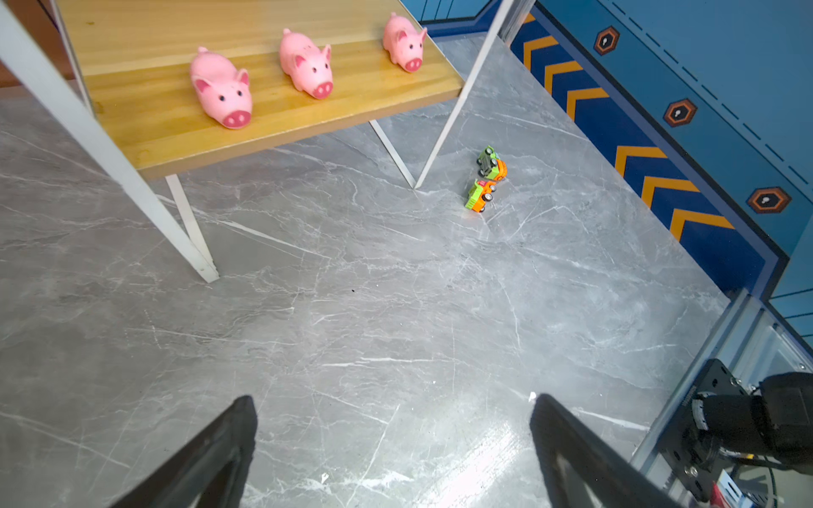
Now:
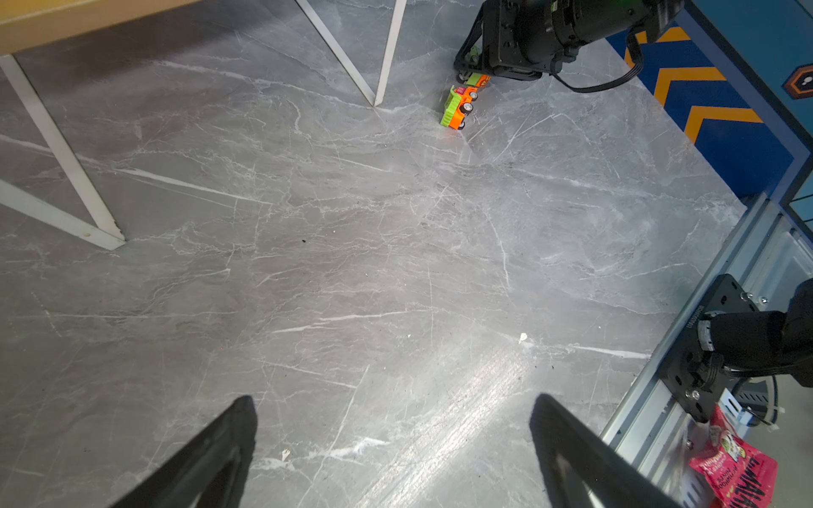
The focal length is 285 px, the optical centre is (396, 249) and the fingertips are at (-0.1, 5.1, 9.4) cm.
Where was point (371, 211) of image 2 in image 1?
[408, 271]
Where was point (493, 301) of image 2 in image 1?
[506, 360]
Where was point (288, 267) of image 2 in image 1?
[339, 311]
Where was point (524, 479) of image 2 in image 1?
out of view
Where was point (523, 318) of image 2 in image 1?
[532, 379]
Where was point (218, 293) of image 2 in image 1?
[283, 326]
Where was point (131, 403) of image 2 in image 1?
[206, 412]
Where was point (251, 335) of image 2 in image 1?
[305, 365]
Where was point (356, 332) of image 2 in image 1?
[390, 374]
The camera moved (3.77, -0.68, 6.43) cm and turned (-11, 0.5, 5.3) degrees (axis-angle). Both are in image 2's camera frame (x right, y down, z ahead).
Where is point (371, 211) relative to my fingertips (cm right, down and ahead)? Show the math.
Match in image 1: (408, 271)
Lens distortion: small
Without the rotation = (408, 271) rotated by (11, -0.5, -5.3) degrees = (405, 215)
Shift in x = 405 − 371 = 34 px
Pixels from centre = 405 − 396 = 9 px
Depth = (focal length × move right − pixels from centre × move ahead) / shift = (285 × 3.77 − 9 × 6.43) / 34 = (1074.45 − 57.87) / 34 = 1016.58 / 34 = 29.9 cm
Right of the camera ≈ -2.5 cm
Down from the camera ≈ -3.7 cm
From the fingertips = (right, down, depth) − fingertips = (-2.5, -3.7, 29.9) − (-0.1, 5.1, 9.4) = (-2.4, -8.8, 20.5) cm
Would closing now pinch that exact spot? no
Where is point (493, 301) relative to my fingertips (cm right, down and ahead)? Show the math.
Match in image 1: (506, 360)
Lens distortion: small
Without the rotation = (506, 360) rotated by (11, -0.5, -5.3) degrees = (505, 291)
Shift in x = 505 − 493 = 12 px
Pixels from centre = 505 − 396 = 109 px
Depth = (focal length × move right − pixels from centre × move ahead) / shift = (285 × 3.77 − 109 × 6.43) / 12 = (1074.45 − 700.87) / 12 = 373.58 / 12 = 31.1 cm
Right of the camera ≈ 10.6 cm
Down from the camera ≈ 5.4 cm
From the fingertips = (right, down, depth) − fingertips = (10.6, 5.4, 31.1) − (-0.1, 5.1, 9.4) = (10.7, 0.3, 21.7) cm
Would closing now pinch that exact spot? no
